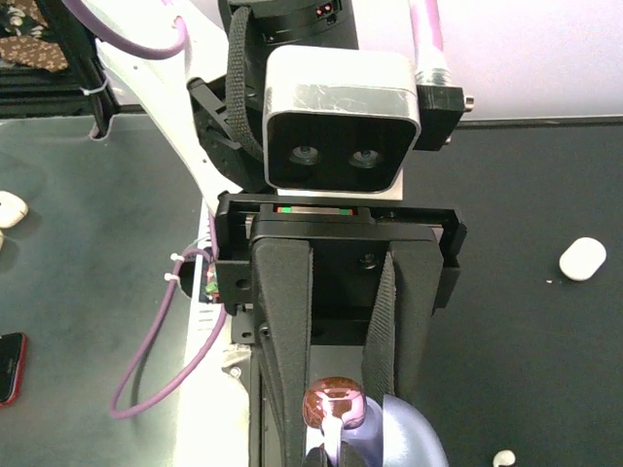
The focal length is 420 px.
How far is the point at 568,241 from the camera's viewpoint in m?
0.547

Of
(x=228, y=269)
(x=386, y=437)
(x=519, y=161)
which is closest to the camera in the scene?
(x=386, y=437)

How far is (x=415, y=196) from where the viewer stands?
0.590 metres

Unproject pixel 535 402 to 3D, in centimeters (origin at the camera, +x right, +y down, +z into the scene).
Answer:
(23.6, 17.8, 43.3)

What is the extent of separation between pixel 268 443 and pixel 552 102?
0.724 metres

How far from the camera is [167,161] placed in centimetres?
62.3

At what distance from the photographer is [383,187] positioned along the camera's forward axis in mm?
161

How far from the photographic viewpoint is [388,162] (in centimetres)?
14.4

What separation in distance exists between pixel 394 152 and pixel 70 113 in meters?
0.704

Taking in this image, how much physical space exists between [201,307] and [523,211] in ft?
1.463

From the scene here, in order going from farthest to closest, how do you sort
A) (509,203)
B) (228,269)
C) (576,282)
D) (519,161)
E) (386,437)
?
(519,161)
(509,203)
(576,282)
(228,269)
(386,437)

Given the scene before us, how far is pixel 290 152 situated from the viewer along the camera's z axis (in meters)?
0.138

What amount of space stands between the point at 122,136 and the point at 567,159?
682 mm

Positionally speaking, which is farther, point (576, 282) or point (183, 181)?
point (183, 181)

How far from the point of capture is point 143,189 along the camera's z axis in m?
0.593

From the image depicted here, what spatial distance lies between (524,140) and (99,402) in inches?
26.61

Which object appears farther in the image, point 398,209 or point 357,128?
point 398,209

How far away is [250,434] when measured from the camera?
419mm

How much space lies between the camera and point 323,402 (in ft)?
0.379

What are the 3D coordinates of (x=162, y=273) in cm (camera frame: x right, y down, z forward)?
(-18.2, 4.9, 51.8)

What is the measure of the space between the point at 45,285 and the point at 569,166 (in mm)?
737

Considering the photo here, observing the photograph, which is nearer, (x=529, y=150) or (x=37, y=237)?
(x=37, y=237)

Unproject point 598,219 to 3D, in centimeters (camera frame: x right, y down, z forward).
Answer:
(39.7, -2.0, 56.8)
